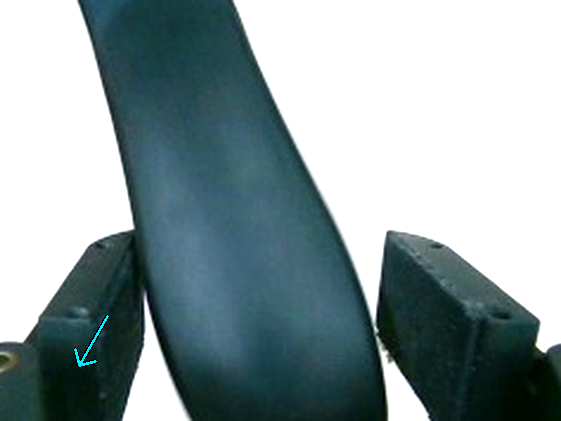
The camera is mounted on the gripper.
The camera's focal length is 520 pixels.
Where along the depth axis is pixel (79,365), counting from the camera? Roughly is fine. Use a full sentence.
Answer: From the viewpoint of this photo, pixel (79,365) is 7 cm away.
